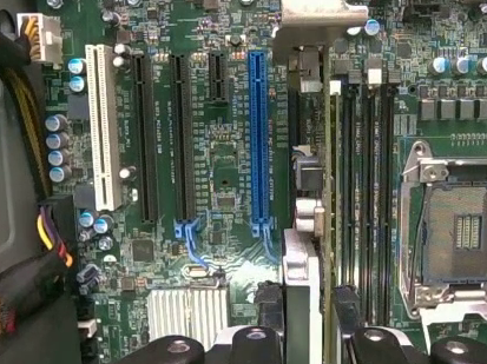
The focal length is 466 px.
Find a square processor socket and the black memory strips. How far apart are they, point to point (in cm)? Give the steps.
Square processor socket: pixel (474, 224), depth ≈ 26.0 cm
Black memory strips: pixel (368, 177), depth ≈ 25.6 cm
Gap in the image plane ≈ 6.7 cm
Depth gap = 26.0 − 25.6 = 0.4 cm
Total distance = √(gap in the image plane² + depth gap²) = √(6.7² + 0.4²) = 6.7 cm
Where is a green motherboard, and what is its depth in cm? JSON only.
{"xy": [209, 224], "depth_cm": 25.9}
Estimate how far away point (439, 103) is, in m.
0.25
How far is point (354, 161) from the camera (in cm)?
25.4
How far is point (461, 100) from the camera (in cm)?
24.6
